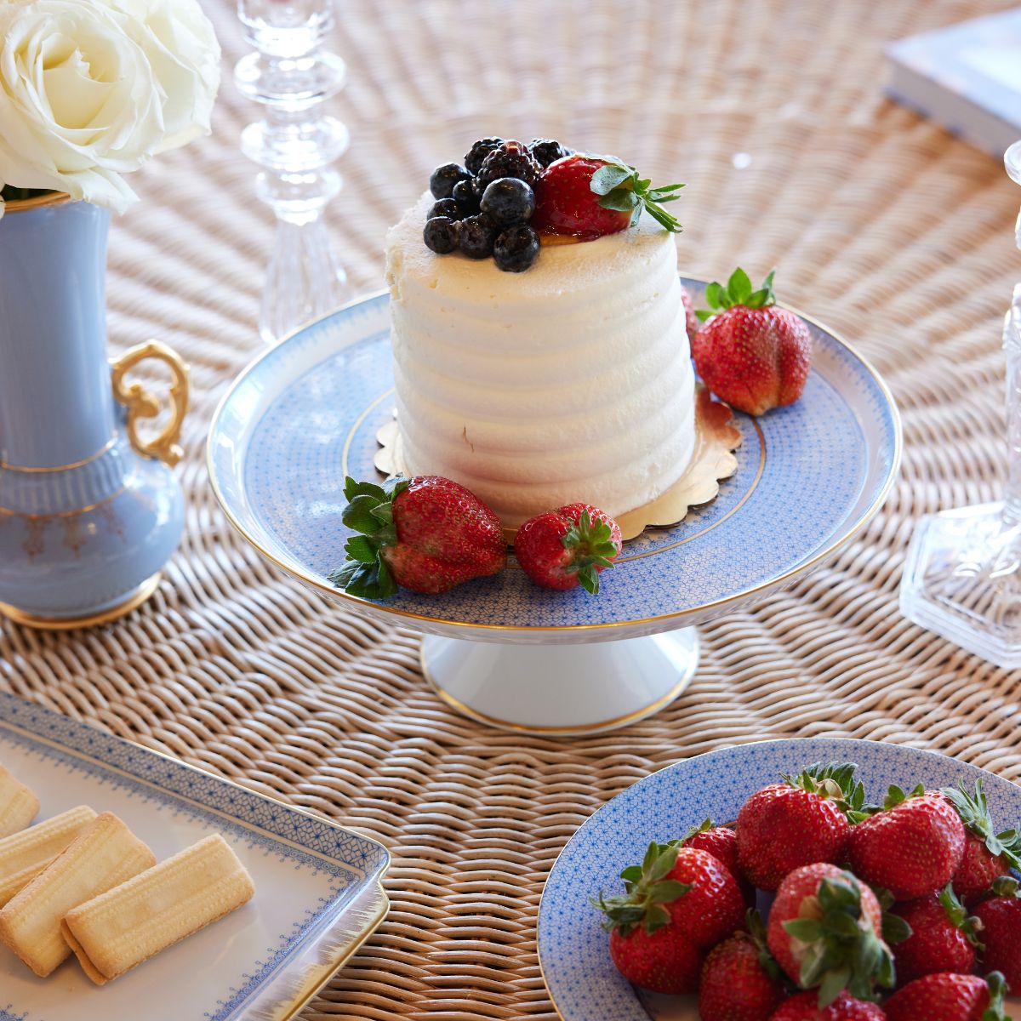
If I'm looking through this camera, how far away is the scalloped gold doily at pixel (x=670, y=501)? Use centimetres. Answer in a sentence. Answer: Measured from the camera, the scalloped gold doily at pixel (x=670, y=501) is 76 cm away.
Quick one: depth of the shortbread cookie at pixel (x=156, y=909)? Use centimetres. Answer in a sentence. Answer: The distance between the lens and the shortbread cookie at pixel (x=156, y=909) is 67 cm.
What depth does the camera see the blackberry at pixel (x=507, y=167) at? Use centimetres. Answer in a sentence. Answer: The blackberry at pixel (x=507, y=167) lies at roughly 72 cm from the camera.
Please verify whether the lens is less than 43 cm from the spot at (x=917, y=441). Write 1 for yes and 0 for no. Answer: 0
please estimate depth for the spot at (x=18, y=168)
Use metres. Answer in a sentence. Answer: From the viewpoint of this photo, the spot at (x=18, y=168) is 0.72 m away.
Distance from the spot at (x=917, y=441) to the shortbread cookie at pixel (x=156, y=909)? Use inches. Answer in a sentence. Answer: The 3D distance between the shortbread cookie at pixel (x=156, y=909) and the spot at (x=917, y=441) comes to 16 in.
